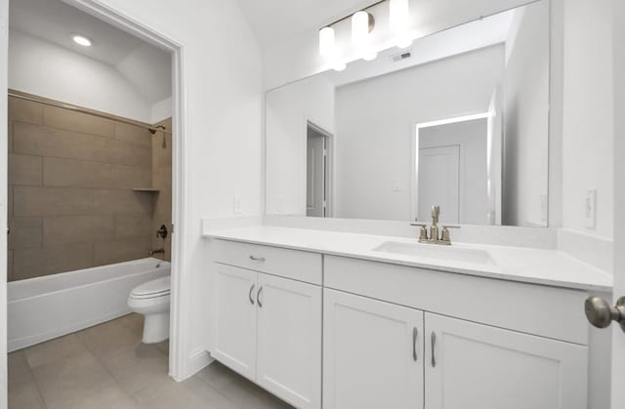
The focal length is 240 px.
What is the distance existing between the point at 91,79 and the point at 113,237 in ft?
5.34

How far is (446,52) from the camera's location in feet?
4.46

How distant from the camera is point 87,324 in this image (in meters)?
2.06

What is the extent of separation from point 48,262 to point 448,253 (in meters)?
3.22

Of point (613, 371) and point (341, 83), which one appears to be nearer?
point (613, 371)

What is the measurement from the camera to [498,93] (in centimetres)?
125

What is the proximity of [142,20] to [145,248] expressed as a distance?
2.47 metres

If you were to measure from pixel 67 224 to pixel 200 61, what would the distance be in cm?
210

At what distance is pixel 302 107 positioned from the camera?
1897 mm

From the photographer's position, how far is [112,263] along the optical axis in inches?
102

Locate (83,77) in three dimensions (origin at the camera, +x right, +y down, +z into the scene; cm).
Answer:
(-225, -125, 238)

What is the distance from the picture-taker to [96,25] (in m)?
1.96

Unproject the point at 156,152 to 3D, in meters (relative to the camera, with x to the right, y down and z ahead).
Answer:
(-1.89, -0.63, 2.93)

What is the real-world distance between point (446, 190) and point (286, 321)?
1123 mm

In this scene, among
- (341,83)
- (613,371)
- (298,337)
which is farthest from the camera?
(341,83)

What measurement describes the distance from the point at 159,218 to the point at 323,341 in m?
2.66

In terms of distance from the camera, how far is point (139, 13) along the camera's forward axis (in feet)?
4.12

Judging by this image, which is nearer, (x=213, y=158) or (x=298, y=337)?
(x=298, y=337)

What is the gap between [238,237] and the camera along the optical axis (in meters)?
1.41

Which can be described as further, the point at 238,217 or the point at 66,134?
the point at 66,134

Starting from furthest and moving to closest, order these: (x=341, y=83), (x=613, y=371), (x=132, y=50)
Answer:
(x=132, y=50)
(x=341, y=83)
(x=613, y=371)

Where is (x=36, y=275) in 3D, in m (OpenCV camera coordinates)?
(-2.41, 0.62, 2.11)

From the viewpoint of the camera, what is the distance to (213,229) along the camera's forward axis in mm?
1612
